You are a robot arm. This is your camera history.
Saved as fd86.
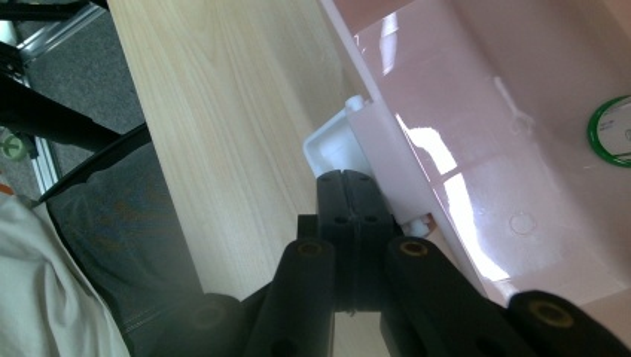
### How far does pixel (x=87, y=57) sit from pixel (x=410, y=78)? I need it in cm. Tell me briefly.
Estimated: 128.2 cm.

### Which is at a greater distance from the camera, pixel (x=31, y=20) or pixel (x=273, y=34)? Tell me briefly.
Pixel (x=31, y=20), I'd say.

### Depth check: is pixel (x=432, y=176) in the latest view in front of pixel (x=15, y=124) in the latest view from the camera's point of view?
yep

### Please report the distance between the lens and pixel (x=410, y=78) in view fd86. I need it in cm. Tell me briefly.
I'd estimate 20.5 cm.

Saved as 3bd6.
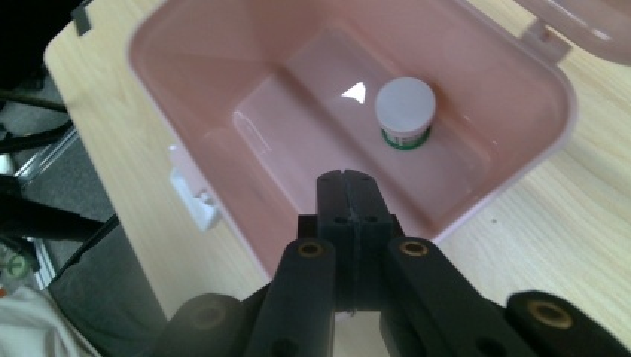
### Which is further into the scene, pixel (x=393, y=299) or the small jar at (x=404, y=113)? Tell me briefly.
the small jar at (x=404, y=113)

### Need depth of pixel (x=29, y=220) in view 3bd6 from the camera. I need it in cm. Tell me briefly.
About 46.5 cm.

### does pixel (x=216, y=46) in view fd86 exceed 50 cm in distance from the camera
nope

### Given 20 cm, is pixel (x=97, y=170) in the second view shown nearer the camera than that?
nope

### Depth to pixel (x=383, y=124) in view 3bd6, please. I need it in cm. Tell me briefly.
Looks like 22.2 cm.

